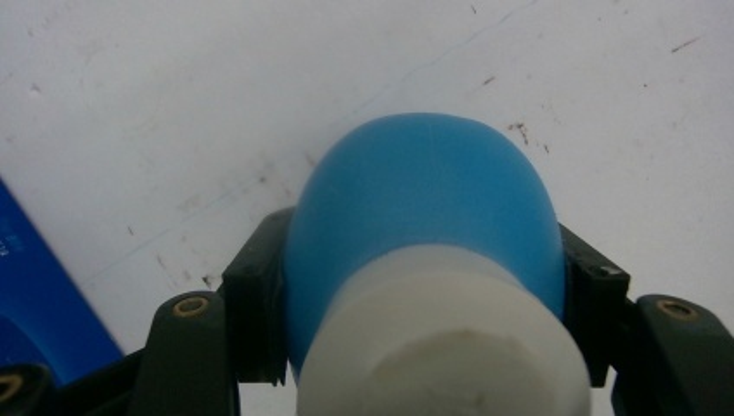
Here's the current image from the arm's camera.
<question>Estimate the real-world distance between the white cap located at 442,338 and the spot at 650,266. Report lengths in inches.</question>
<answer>Approximately 9.4 inches</answer>
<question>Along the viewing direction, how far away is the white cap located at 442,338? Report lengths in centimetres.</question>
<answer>Approximately 5.2 centimetres</answer>
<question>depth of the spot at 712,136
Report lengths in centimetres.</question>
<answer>Approximately 21.2 centimetres</answer>
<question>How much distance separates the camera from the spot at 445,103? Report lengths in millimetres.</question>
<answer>Approximately 217 millimetres</answer>
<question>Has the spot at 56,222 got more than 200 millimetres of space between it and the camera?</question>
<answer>Yes</answer>
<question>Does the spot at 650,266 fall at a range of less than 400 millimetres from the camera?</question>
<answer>Yes</answer>
